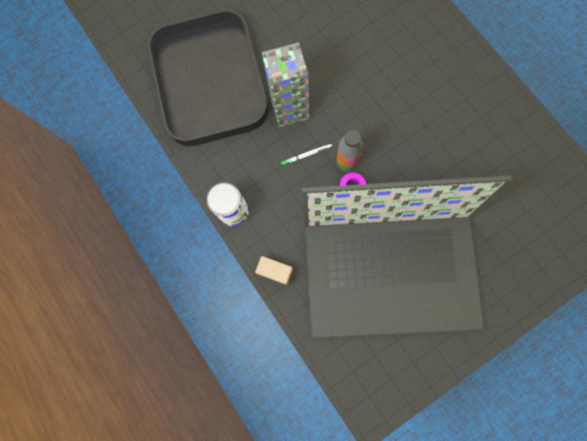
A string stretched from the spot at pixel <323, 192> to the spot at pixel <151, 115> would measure 51 cm.
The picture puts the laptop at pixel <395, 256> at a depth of 95 cm.
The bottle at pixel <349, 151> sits 89 cm from the camera.
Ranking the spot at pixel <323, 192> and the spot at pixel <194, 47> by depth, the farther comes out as the spot at pixel <194, 47>.
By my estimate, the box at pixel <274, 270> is 92 cm from the camera.
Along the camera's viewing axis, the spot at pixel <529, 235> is 96 cm out.
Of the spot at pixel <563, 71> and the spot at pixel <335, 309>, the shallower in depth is the spot at pixel <335, 309>.
